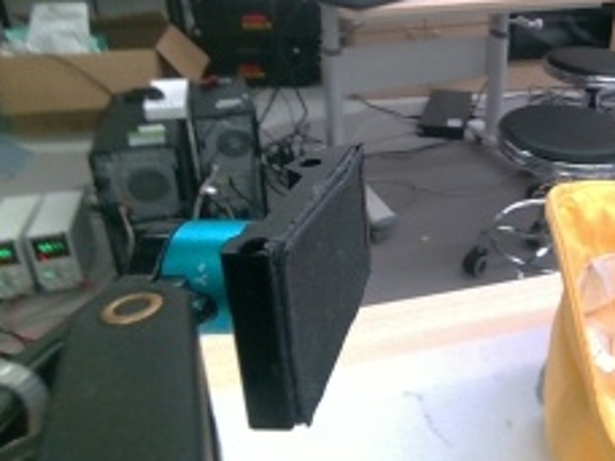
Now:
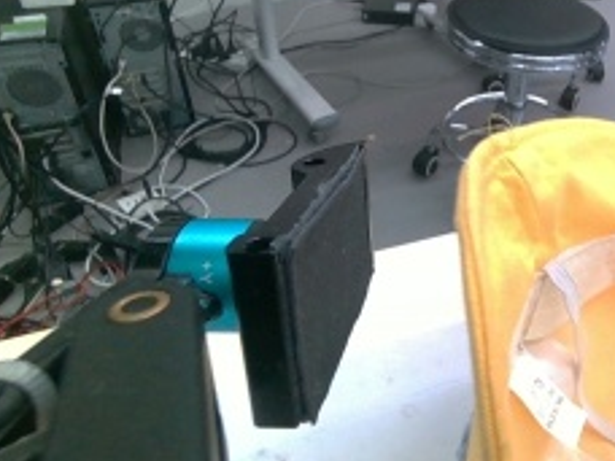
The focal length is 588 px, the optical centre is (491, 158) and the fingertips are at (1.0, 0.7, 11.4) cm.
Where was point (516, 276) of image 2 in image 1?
[575, 259]
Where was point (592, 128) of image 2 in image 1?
out of view
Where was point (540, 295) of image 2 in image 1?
[588, 279]
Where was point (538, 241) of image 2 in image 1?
[586, 244]
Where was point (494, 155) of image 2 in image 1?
[562, 193]
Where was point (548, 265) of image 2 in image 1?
[593, 260]
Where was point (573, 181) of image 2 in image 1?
[606, 213]
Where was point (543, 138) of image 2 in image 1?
[589, 189]
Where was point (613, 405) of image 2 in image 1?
out of view
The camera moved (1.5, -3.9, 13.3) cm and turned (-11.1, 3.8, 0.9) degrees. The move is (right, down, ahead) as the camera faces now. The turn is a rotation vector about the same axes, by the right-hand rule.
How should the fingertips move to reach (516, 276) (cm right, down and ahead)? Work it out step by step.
Match in image 1: (575, 259)
Lens distortion: small
Without the rotation = (575, 259) rotated by (11.1, -3.8, -0.9) degrees = (535, 143)
Disparity in y = 143 - 276 = -133 px
Pixels from centre = 143 - 158 = -15 px
Depth = (focal length × move down - pixels from centre × move ahead) / disparity = (588 × (-3.9) - (-15) × 13.3) / (-133) = (-2293.2 - (-199.5)) / (-133) = -2093.7 / (-133) = 15.7 cm
Right of the camera = (x - centre x) × depth / focal length = (516 - 491) × 15.7 / 588 = 0.7 cm
Down from the camera = (y - centre y) × depth / focal length = (276 - 158) × 15.7 / 588 = 3.2 cm
From the fingertips = (right, down, depth) - fingertips = (0.7, 3.2, 15.7) - (1.0, 0.7, 11.4) = (-0.3, 2.5, 4.3) cm
Between the fingers? no
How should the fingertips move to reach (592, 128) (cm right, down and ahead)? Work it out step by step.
Match in image 1: out of view, so can't triangulate
Depth by eye ≈ 19.1 cm
Right of the camera = (x - centre x) × depth / focal length = (592 - 491) × 19.1 / 588 = 3.3 cm
Down from the camera = (y - centre y) × depth / focal length = (128 - 158) × 19.1 / 588 = -1.0 cm
From the fingertips = (right, down, depth) - fingertips = (3.3, -1.0, 19.1) - (1.0, 0.7, 11.4) = (2.3, -1.7, 7.7) cm
Between the fingers? no
